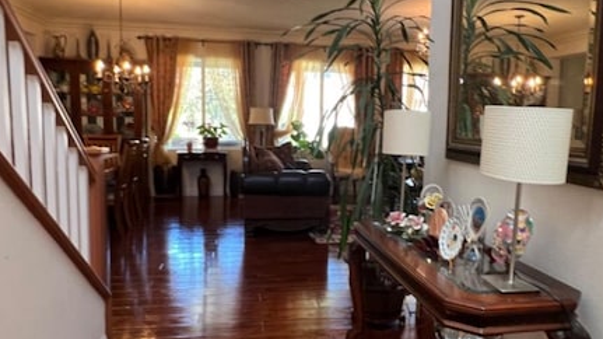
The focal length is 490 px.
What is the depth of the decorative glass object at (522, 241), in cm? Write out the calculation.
Opposite edges: (523, 209), (498, 267)
True span ≈ 22.7 cm
Span in the image = √((523 − 498)² + (267 − 209)²) = 63 px
Distance from the camera = focal length × true span ÷ span in the image = 490 × 22.7 ÷ 63 = 176.6 cm
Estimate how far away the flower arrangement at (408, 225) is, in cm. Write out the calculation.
Opposite edges: (383, 222), (428, 229)
True span ≈ 21.7 cm
Span in the image = √((428 − 383)² + (229 − 222)²) = 46 px
Distance from the camera = focal length × true span ÷ span in the image = 490 × 21.7 ÷ 46 = 231.2 cm
